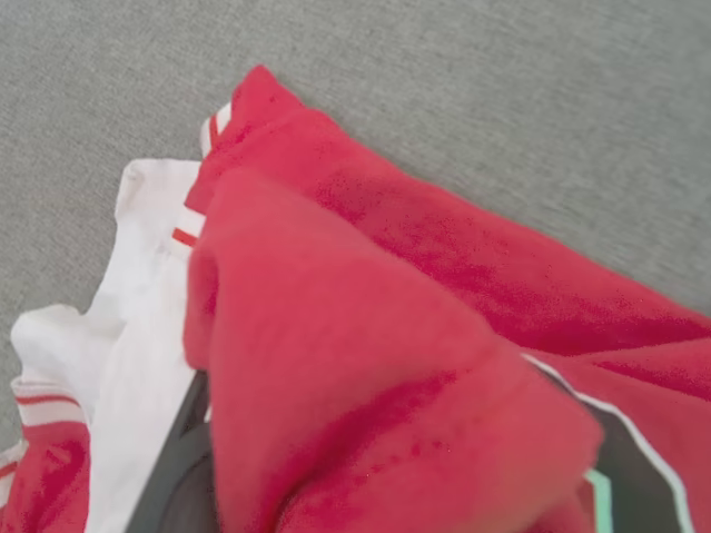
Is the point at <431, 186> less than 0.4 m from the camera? yep
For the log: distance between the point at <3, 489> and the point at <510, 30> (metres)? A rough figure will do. 0.23
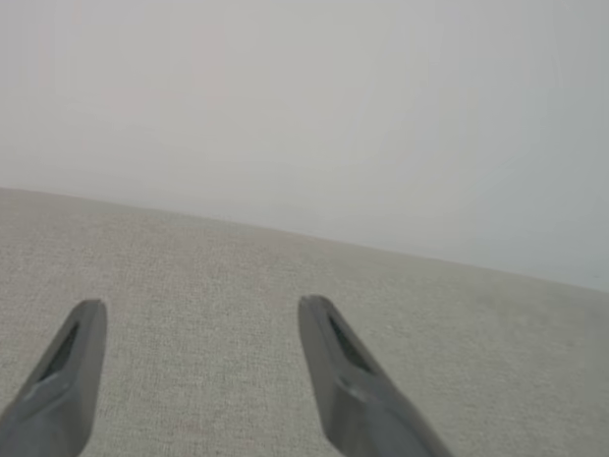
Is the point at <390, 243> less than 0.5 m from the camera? nope
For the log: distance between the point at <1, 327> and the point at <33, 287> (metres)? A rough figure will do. 0.05
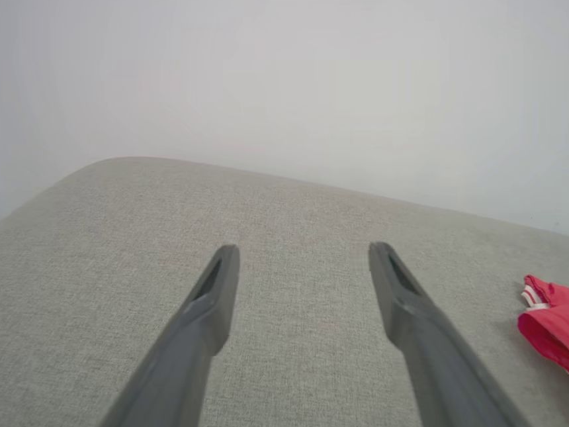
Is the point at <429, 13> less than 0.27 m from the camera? nope
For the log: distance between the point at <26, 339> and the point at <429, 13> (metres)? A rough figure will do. 0.64
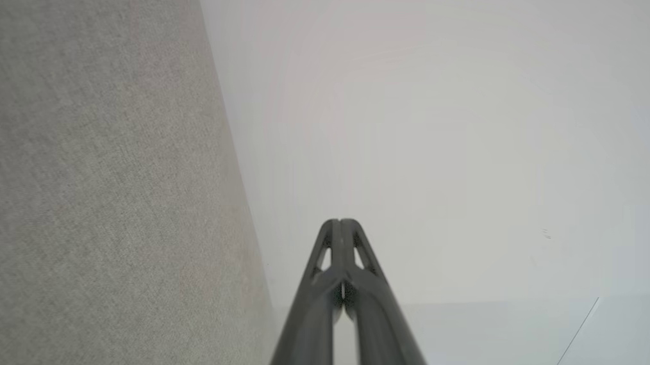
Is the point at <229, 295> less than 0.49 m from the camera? yep
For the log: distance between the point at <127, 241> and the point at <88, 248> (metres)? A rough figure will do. 0.03
